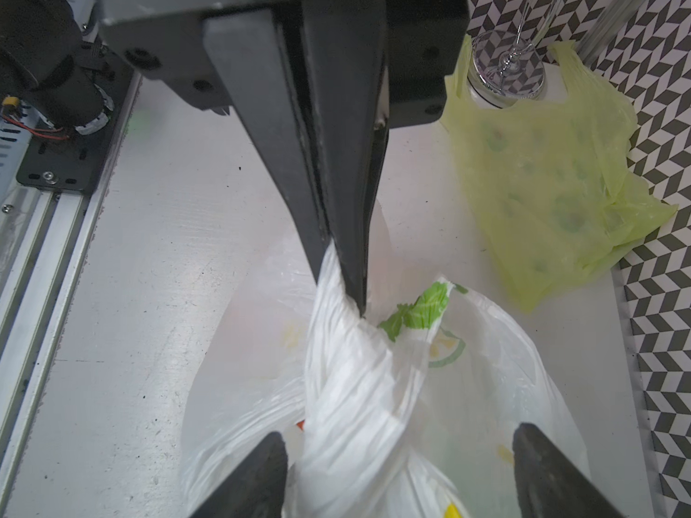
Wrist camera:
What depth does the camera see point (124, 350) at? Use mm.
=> roughly 360 mm
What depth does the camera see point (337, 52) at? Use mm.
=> roughly 81 mm
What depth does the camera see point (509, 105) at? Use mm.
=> roughly 524 mm
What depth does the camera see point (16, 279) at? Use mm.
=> roughly 372 mm
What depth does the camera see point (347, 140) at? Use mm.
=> roughly 87 mm
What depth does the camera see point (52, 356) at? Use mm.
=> roughly 354 mm
